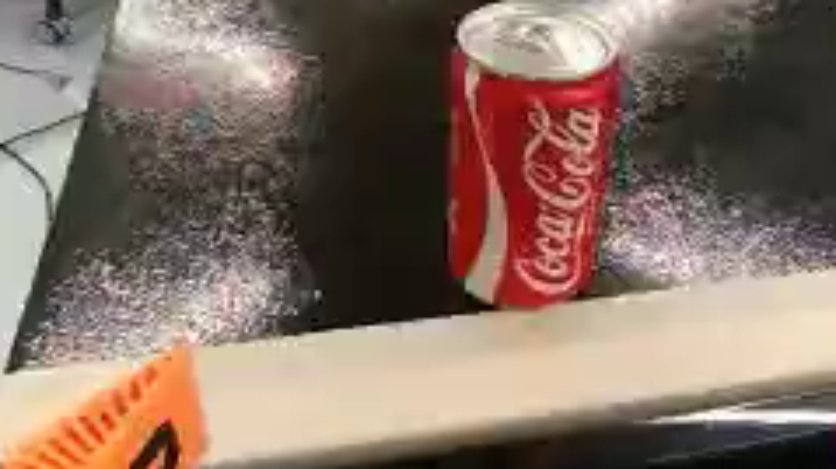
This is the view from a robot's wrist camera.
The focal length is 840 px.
Prompt: How long is the red can seen at (533, 162) from one end to the other (cm)?
Response: 11.2cm

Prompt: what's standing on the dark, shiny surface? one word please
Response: can

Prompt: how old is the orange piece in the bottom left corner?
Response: can't tell from the photo

Prompt: will need to grip the red can seen at (533, 162), how wide is it
Answer in cm.
Response: 5.7cm

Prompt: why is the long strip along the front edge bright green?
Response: it's not green, it's pale beige

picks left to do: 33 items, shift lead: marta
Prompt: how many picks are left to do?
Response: 33 items

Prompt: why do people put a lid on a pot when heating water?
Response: it keeps the heat in so the water boils faster.

